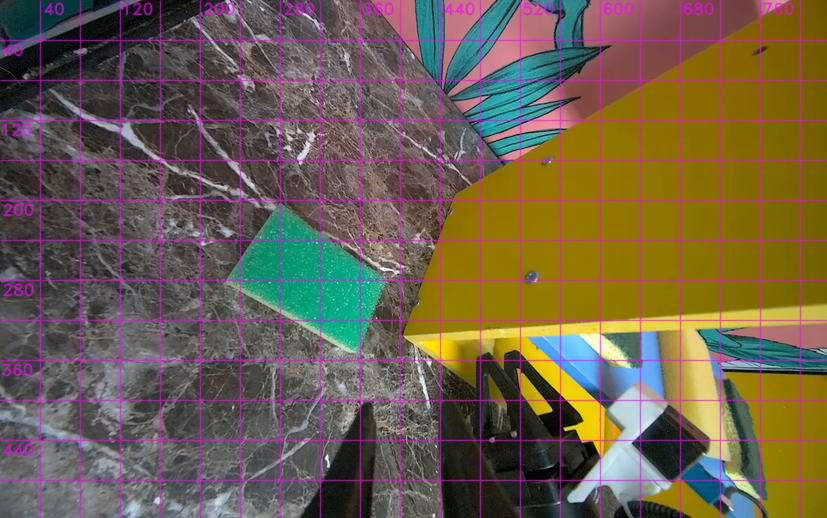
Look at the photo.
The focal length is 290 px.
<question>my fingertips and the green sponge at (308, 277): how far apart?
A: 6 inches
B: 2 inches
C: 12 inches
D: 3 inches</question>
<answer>A</answer>
